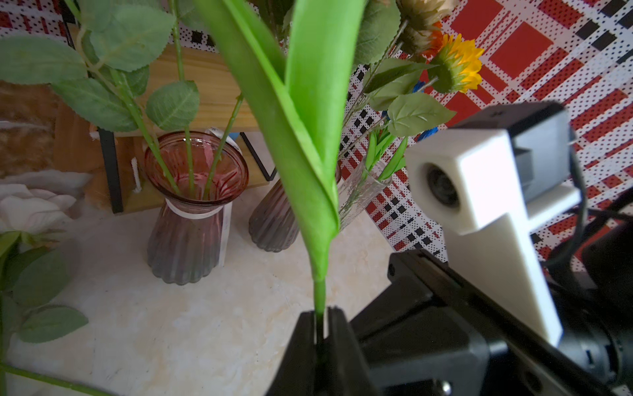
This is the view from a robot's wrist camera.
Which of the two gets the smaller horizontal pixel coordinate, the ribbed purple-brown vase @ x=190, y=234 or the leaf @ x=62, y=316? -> The leaf
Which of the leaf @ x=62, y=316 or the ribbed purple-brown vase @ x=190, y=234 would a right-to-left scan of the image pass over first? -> The ribbed purple-brown vase
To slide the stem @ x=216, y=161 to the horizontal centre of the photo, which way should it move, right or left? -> Right
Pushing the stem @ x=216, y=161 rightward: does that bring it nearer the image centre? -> Yes
